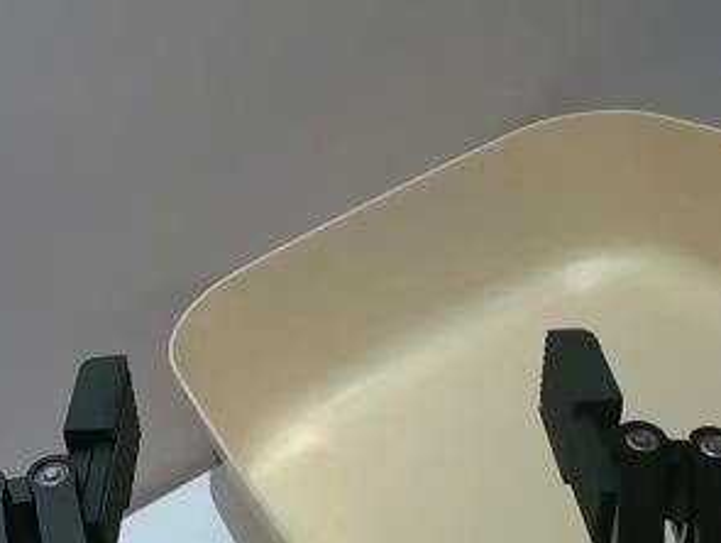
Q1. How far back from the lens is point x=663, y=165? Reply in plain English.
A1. 0.424 meters, roughly.

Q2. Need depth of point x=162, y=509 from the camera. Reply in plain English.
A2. Close to 0.416 meters.

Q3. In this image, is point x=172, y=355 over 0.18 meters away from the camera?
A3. yes

